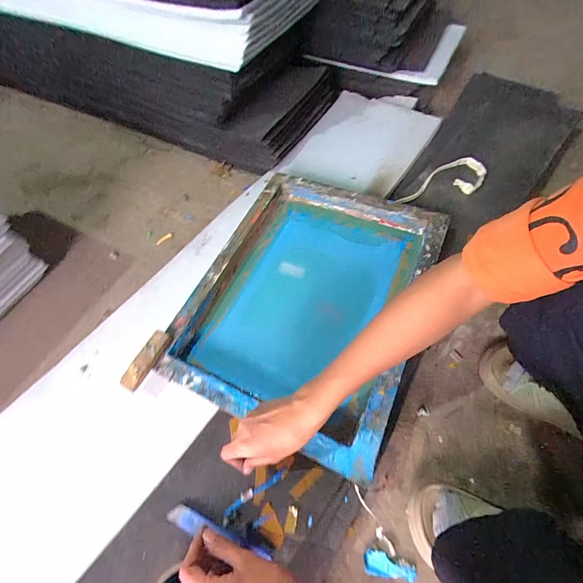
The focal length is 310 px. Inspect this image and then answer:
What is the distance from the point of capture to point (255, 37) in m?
0.609

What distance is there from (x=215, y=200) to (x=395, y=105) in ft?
1.739

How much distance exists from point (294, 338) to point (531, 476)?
403mm

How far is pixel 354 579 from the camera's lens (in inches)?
16.14

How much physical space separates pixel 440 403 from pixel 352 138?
0.665 m

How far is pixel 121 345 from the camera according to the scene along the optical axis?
1.787 feet

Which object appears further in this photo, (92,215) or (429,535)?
(92,215)

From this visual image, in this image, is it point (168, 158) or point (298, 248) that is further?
point (168, 158)

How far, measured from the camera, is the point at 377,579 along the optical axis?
0.410 meters

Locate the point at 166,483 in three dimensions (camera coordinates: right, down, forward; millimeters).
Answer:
(-169, 259, 423)

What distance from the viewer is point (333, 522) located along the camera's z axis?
40.5 cm

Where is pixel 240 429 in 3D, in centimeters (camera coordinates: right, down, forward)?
(-5.6, 15.3, 34.6)

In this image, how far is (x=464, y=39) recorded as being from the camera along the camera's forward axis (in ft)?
2.883

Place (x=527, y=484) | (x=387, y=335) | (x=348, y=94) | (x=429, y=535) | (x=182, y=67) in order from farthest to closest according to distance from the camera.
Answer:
(x=348, y=94), (x=182, y=67), (x=527, y=484), (x=429, y=535), (x=387, y=335)

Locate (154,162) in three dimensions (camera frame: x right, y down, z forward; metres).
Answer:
(-0.370, -0.346, 0.841)

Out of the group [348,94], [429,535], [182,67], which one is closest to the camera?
[429,535]

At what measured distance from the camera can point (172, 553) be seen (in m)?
0.383

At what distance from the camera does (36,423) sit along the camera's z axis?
0.486 m

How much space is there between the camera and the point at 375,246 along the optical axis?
0.593m

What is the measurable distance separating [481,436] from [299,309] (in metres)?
0.352

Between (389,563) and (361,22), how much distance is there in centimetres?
95.2

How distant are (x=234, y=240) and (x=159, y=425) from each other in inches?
13.25

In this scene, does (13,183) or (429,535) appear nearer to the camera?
(429,535)
